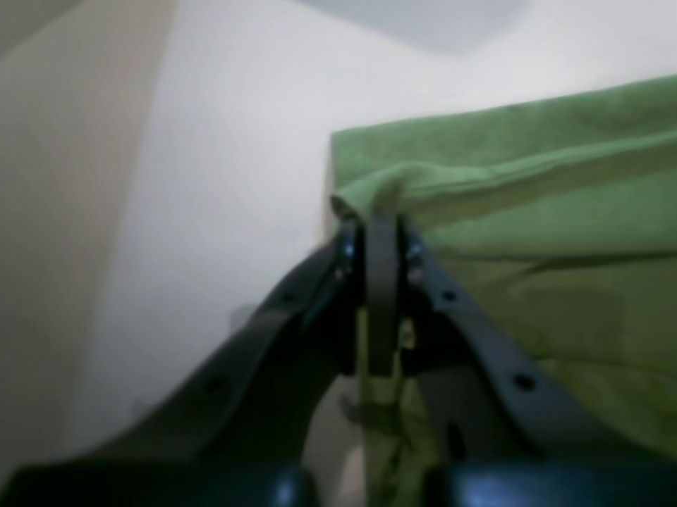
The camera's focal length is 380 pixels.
Estimate the distance from the camera to the table at column 232, row 141. Use centimetres. Answer in a sentence. Answer: The camera is separated from the table at column 232, row 141 by 21.2cm.
Which is further into the scene, the t-shirt at column 620, row 247 or the surface at column 187, row 358? Answer in a sentence. Answer: Of the t-shirt at column 620, row 247 and the surface at column 187, row 358, the one sitting further away is the surface at column 187, row 358.
If you stretched a string from the table at column 232, row 141 straight to the t-shirt at column 620, row 247, how long would it be (centimetres)? Answer in a sentence. Answer: The direct distance between the table at column 232, row 141 and the t-shirt at column 620, row 247 works out to 19.6cm.
